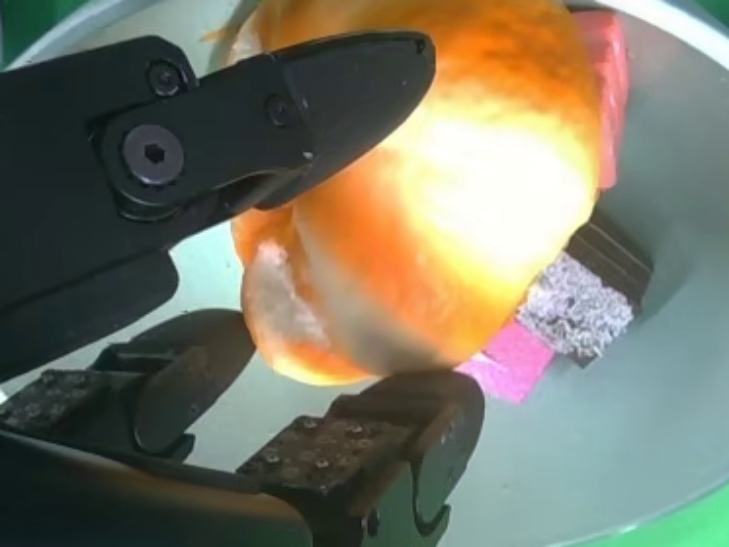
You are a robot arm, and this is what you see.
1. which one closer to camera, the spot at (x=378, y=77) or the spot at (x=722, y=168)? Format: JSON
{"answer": "spot at (x=378, y=77)"}
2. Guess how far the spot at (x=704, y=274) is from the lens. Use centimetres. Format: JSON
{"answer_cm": 21.6}
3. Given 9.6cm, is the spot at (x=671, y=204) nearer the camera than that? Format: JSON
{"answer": false}
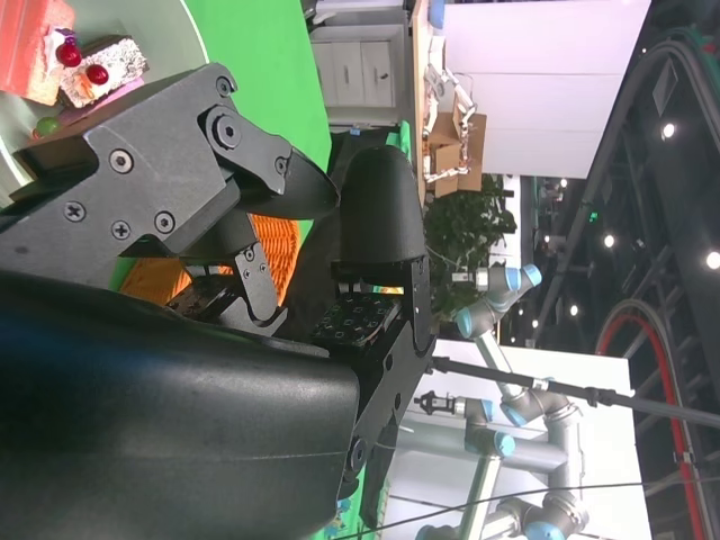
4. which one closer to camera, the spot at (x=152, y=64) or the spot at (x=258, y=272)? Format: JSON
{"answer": "spot at (x=258, y=272)"}
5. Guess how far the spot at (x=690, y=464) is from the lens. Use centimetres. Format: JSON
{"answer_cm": 293.9}
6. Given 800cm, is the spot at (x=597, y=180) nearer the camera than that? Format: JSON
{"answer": true}
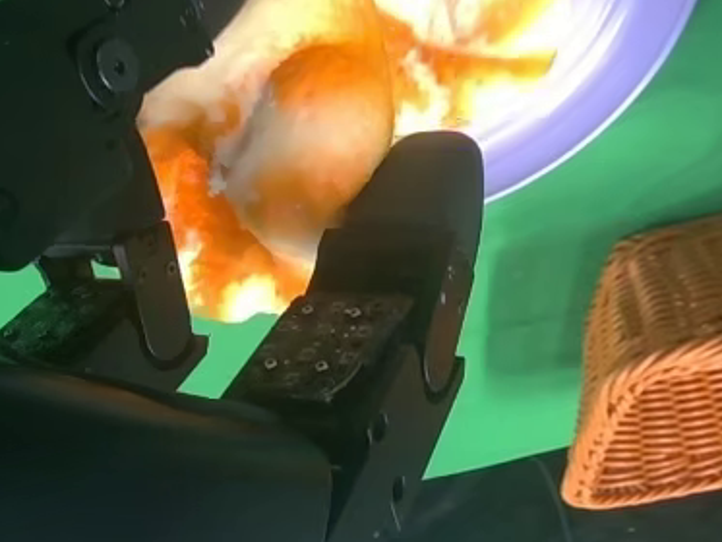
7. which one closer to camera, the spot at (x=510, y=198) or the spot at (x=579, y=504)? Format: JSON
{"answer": "spot at (x=510, y=198)"}
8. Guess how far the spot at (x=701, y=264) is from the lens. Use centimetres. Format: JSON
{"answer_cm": 34.1}
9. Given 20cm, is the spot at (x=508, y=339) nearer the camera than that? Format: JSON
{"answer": false}
